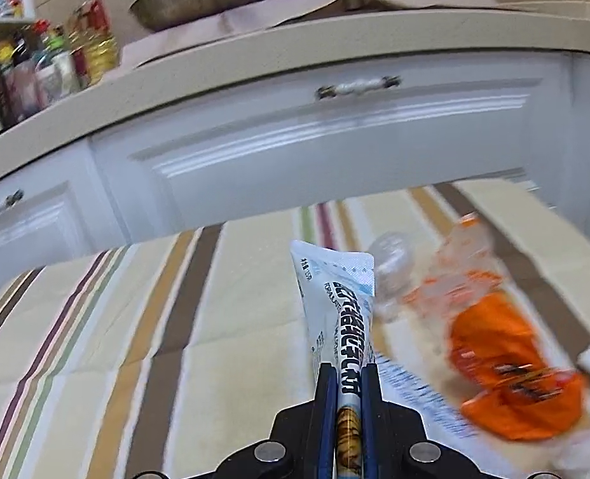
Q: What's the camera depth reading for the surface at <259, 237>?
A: The depth is 42.6 centimetres.
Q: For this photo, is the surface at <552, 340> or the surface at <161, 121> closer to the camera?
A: That would be the surface at <552, 340>.
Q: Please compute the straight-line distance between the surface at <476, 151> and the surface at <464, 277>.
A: ~43.7 centimetres
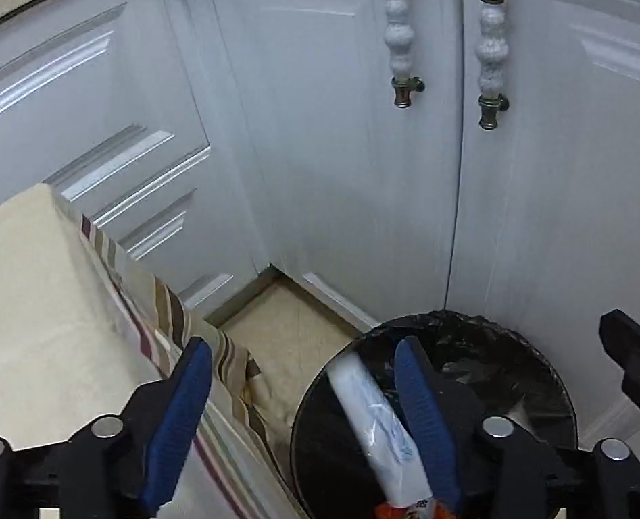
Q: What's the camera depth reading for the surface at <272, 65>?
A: The depth is 44.3 centimetres.
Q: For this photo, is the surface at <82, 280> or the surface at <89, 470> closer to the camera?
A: That would be the surface at <89, 470>.
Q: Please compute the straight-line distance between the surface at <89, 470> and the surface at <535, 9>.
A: ~30.5 centimetres
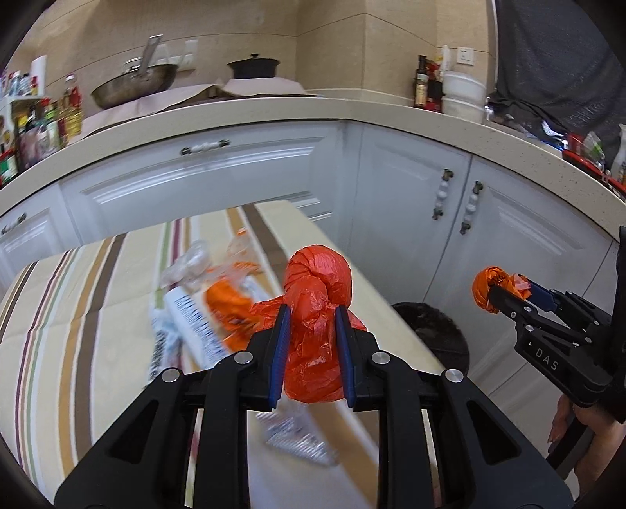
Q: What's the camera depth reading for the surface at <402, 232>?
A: The depth is 62.0 centimetres.
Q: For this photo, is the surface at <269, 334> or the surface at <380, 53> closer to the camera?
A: That would be the surface at <269, 334>.
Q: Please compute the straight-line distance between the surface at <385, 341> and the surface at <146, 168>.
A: ~57.4 centimetres
